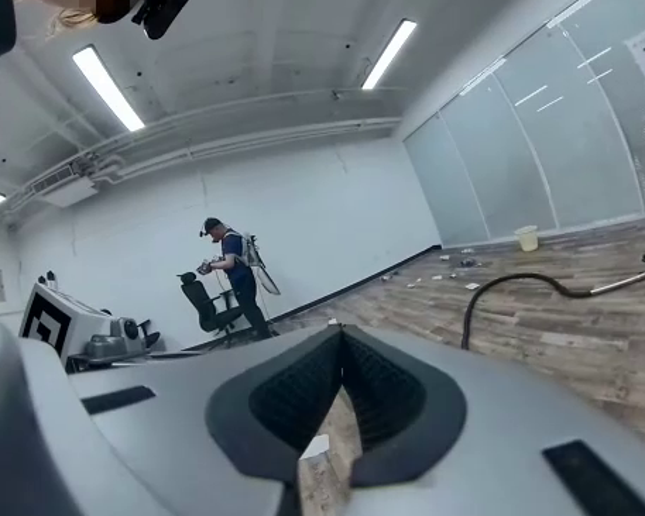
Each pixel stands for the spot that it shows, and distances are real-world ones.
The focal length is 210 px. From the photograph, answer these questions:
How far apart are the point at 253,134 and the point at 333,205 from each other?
1.79 m

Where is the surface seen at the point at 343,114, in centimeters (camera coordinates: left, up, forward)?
(-37.5, 276.1, 354.1)

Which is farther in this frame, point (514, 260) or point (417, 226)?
point (417, 226)

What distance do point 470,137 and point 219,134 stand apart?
13.388 ft

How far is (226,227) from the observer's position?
250.7 centimetres

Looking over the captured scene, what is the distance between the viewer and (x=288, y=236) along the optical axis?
352.9 cm

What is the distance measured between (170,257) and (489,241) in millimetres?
5221

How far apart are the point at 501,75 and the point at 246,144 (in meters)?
3.84

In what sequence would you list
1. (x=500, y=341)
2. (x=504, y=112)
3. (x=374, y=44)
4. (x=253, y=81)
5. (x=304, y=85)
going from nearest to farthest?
(x=500, y=341), (x=504, y=112), (x=374, y=44), (x=253, y=81), (x=304, y=85)

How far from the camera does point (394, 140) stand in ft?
13.32

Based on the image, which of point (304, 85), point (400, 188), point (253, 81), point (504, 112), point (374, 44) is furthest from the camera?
point (400, 188)

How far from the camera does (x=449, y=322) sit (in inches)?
59.84

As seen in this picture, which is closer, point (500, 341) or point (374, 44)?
point (500, 341)

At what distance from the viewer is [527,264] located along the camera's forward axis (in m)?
1.70

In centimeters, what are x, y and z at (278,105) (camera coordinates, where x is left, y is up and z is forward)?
(81.8, 263.6, 312.7)

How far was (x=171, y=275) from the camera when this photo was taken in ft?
10.12

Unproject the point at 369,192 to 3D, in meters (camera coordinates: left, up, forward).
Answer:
(-0.888, 1.251, 3.871)

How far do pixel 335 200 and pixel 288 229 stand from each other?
98.5cm

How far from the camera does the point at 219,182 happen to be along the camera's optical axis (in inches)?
129.16

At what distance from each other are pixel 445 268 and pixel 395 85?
12.008 feet

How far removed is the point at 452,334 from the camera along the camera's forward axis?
1.35m

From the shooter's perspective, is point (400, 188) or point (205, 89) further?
point (400, 188)

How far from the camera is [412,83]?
2.91m
